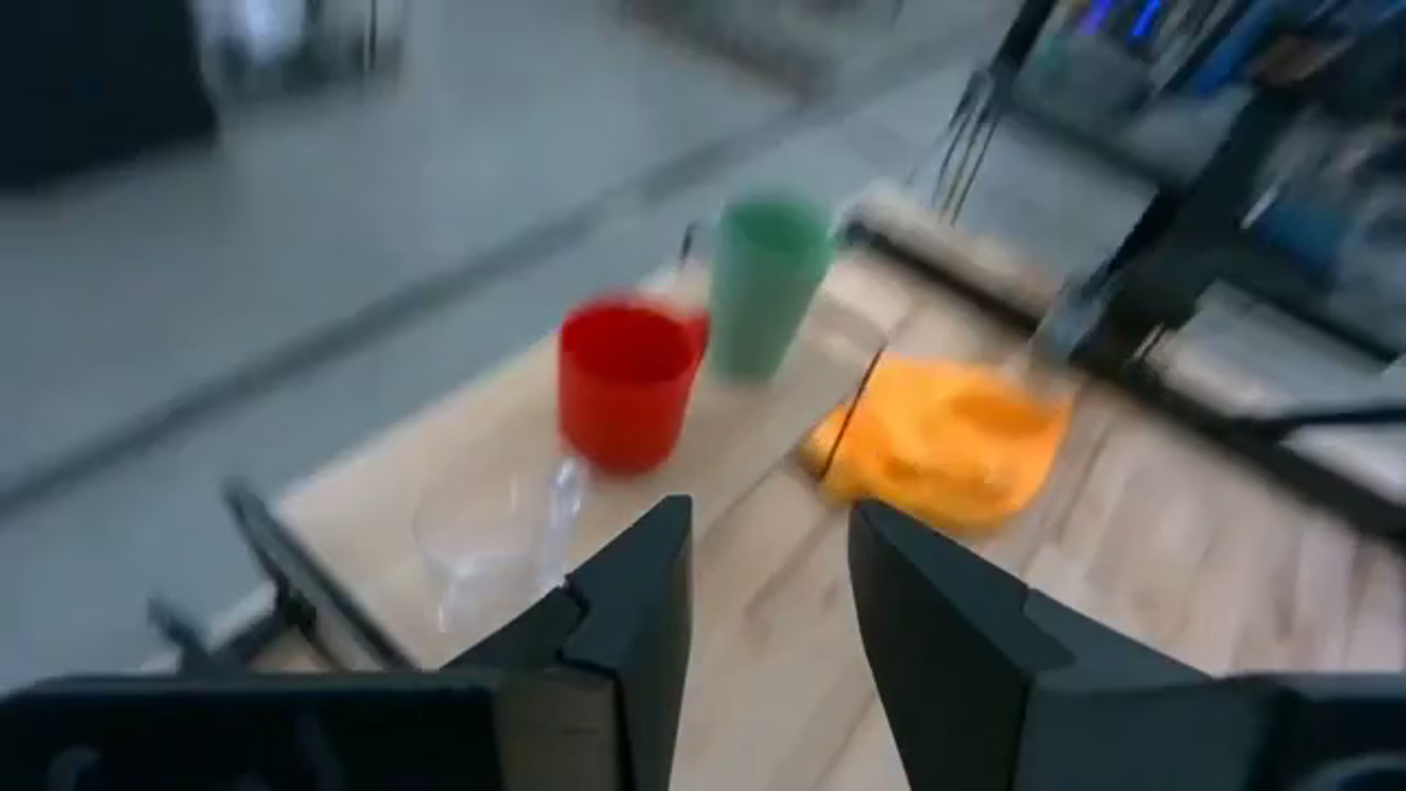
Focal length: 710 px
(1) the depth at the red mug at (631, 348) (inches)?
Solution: 18.2 inches.
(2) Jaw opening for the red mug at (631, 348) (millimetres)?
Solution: 77 millimetres, roughly.
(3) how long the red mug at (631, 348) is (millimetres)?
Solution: Maybe 108 millimetres.
